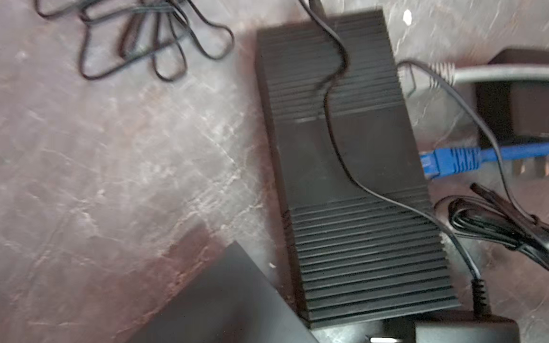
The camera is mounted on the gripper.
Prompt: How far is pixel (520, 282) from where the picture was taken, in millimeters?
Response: I'd estimate 191 millimeters.

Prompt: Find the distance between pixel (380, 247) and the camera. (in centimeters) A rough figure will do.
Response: Depth: 15 centimeters.

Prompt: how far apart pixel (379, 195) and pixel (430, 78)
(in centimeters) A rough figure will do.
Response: Roughly 8 centimeters in a straight line.

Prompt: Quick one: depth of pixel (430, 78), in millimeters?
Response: About 198 millimeters from the camera.

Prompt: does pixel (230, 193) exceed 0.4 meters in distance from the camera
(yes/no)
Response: No.

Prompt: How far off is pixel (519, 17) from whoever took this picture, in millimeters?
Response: I'd estimate 244 millimeters.

